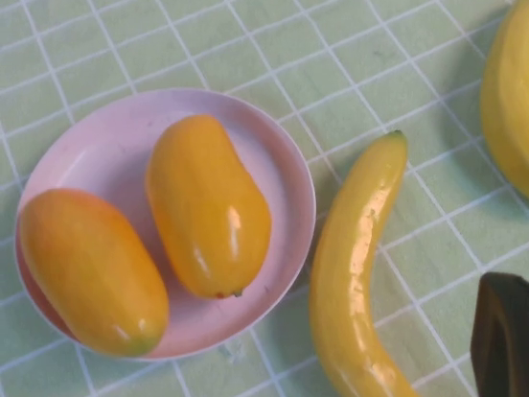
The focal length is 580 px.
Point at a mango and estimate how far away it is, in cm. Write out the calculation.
Position in the image: (90, 264)
Edge pixels: (43, 192), (148, 351)
Size in pixels = √((148 - 43)² + (351 - 192)²) = 191 px
Real size ≈ 10.6 cm
Distance = focal length · real size / size in pixels = 580 · 10.6 / 191 = 32.2 cm
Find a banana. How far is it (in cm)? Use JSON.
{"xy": [527, 150], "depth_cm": 35.2}
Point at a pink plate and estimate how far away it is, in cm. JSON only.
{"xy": [99, 158], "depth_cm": 39.8}
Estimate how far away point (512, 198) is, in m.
0.374
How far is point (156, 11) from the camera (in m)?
0.459
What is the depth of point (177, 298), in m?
0.353
